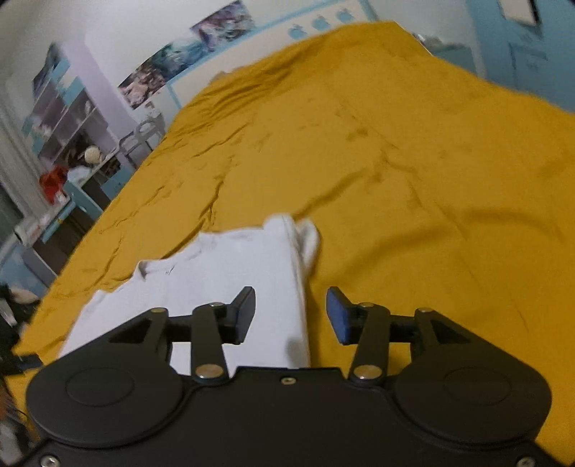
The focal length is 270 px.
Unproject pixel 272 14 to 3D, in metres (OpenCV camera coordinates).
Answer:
(-0.121, -1.439, 1.301)

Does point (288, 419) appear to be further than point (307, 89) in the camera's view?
No

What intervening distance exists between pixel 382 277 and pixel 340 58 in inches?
50.97

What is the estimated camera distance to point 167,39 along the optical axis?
1.41 meters

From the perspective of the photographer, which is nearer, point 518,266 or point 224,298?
point 518,266

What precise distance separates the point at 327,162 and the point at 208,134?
955 millimetres

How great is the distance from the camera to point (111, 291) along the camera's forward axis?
0.46 m

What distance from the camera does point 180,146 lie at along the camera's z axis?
4.047 ft

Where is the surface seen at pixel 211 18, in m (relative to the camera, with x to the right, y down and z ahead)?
(-0.552, -1.484, 1.321)

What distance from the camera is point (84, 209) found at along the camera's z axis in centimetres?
121.3

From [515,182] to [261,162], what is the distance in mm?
475

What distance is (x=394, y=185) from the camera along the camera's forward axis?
0.30 metres

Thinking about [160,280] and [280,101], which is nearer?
[160,280]

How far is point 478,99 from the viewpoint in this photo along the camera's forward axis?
359 mm

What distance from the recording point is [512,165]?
0.23m

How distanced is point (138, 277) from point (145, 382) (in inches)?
18.25

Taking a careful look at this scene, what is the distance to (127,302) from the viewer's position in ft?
1.27

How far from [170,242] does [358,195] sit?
35.8 cm

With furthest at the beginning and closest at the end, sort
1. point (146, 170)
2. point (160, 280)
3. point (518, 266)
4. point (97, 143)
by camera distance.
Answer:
1. point (97, 143)
2. point (146, 170)
3. point (160, 280)
4. point (518, 266)

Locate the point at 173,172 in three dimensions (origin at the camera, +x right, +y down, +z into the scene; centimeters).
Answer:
(-46.0, -23.6, 94.6)

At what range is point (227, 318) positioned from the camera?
0.10 metres

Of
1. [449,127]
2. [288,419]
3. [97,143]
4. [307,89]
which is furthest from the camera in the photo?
[97,143]

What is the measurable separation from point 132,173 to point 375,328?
2.11 metres
